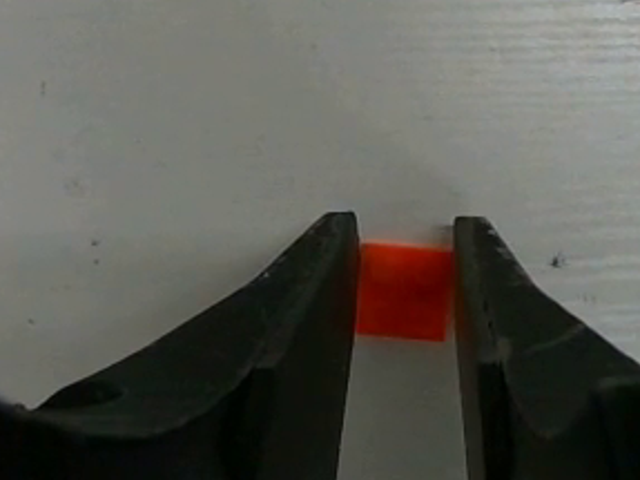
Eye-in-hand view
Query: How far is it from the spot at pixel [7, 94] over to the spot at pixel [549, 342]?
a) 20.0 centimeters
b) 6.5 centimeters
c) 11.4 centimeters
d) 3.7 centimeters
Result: c
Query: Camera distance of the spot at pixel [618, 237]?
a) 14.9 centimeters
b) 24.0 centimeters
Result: a
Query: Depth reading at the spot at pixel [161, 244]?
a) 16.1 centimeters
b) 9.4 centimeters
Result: a
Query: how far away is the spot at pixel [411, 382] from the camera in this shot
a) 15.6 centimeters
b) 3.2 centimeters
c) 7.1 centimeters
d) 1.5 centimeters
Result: a
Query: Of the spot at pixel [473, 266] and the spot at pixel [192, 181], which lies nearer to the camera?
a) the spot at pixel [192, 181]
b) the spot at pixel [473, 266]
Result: b
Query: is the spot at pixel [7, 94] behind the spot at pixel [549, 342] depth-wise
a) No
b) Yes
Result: b
